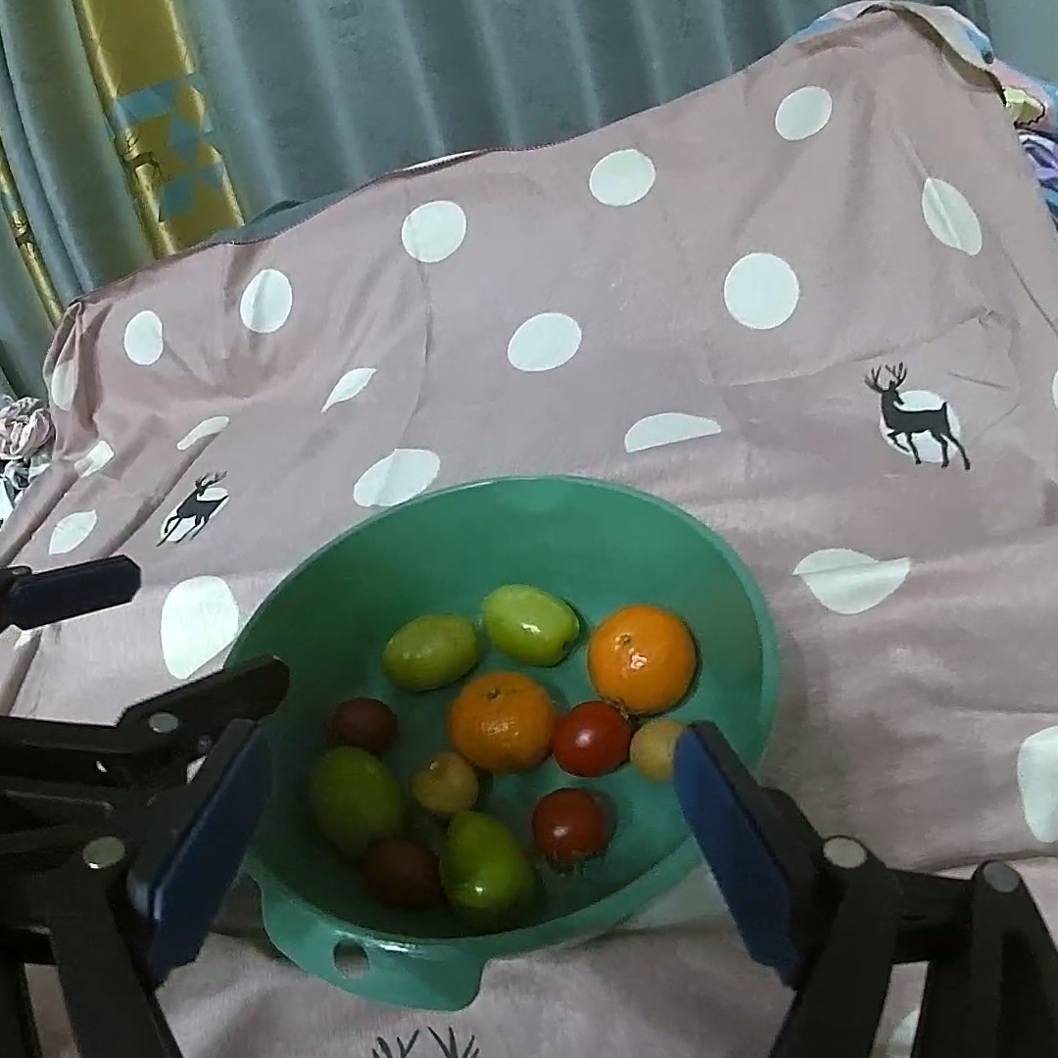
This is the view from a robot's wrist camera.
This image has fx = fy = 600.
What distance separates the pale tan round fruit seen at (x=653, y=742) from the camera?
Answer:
21.8 cm
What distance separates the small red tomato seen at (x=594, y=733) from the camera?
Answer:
22.4 cm
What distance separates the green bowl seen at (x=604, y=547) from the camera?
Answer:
26.5 cm
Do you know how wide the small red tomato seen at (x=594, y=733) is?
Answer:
3.1 cm
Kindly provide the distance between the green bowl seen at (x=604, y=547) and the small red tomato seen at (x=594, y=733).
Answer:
8.5 cm
